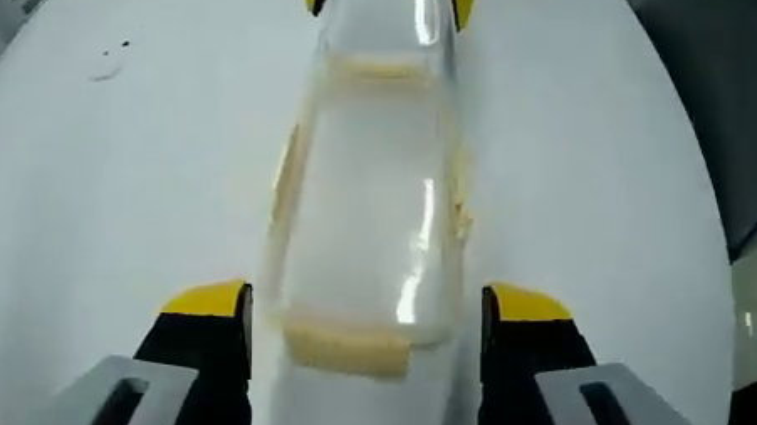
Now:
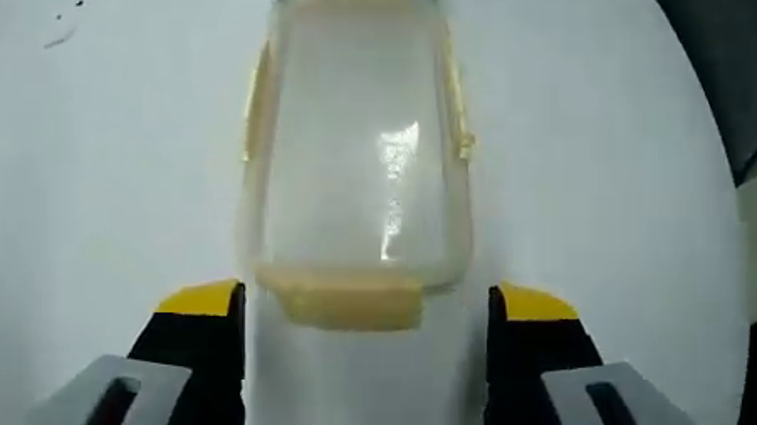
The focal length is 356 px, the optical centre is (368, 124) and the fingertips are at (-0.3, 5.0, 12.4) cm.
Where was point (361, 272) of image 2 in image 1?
[360, 326]
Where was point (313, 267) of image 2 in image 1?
[320, 318]
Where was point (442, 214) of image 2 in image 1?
[437, 285]
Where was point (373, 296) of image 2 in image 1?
[369, 347]
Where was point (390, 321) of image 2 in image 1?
[382, 370]
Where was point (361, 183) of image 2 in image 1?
[371, 253]
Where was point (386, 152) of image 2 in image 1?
[395, 226]
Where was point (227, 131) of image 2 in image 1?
[257, 193]
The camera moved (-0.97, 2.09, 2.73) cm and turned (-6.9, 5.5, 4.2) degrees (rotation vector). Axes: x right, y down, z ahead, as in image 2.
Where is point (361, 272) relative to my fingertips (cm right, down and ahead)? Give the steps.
Match in image 1: (360, 326)
Lens distortion: too large to triangulate
Depth ≈ 15.4 cm
Right of the camera ≈ -0.3 cm
Down from the camera ≈ 6.8 cm
From the fingertips = (right, down, depth) − fingertips = (-0.3, 6.8, 15.4) − (-0.3, 5.0, 12.4) = (0.0, 1.8, 3.0) cm
Between the fingers? no
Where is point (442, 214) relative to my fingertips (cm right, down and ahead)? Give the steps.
Match in image 1: (437, 285)
Lens distortion: too large to triangulate
Depth ≈ 16.4 cm
Right of the camera ≈ 3.5 cm
Down from the camera ≈ 4.3 cm
From the fingertips = (right, down, depth) − fingertips = (3.5, 4.3, 16.4) − (-0.3, 5.0, 12.4) = (3.8, -0.7, 4.0) cm
Between the fingers? no
